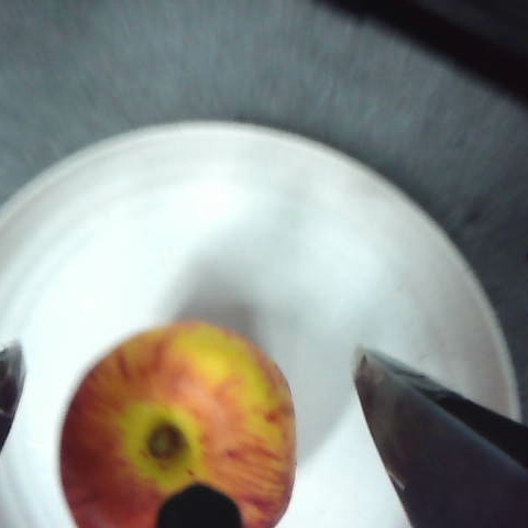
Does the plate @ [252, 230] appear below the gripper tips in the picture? no
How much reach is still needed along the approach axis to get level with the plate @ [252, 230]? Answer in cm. 6.8
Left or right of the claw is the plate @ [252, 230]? right
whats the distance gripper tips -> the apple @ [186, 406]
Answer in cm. 1.3
